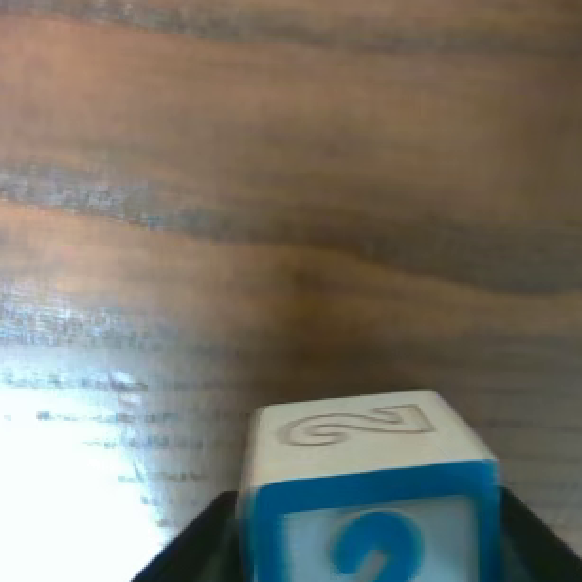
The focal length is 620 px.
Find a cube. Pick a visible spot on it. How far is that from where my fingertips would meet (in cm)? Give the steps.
Where the fingertips would meet: pixel (353, 537), depth ≈ 9.5 cm
Cube: pixel (370, 478), depth ≈ 7.4 cm
Forward = object depth − fingertip depth = 7.4 − 9.5 = -2.1 cm
Right of the fingertips ≈ 0.2 cm
Down from the fingertips ≈ -1.5 cm
Straight-line distance = √(forward² + right² + down²) = √((-2.1)² + 0.2² + (-1.5)²) = 2.6 cm
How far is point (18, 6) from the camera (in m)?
0.087
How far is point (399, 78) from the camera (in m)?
0.095
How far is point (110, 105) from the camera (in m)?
0.090
